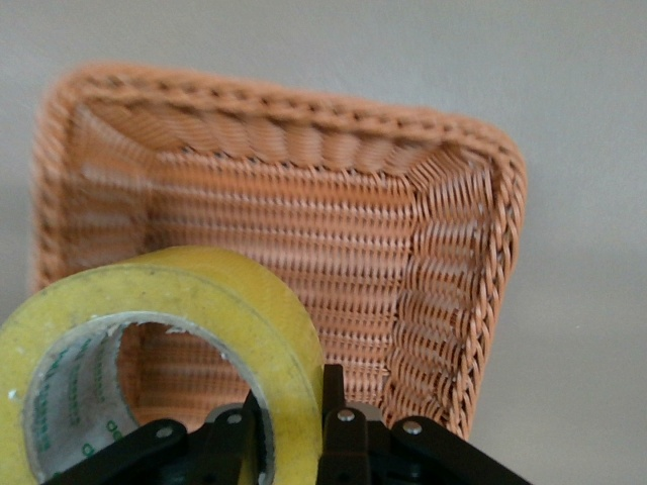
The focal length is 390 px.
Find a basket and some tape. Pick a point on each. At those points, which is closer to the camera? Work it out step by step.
Basket: pixel (445, 263), depth ≈ 23.1 cm
Tape: pixel (203, 313), depth ≈ 11.0 cm
Comparison: 11.0 < 23.1
Answer: tape
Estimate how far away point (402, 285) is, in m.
0.26
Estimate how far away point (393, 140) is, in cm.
20.6
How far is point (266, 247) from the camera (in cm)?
25.1
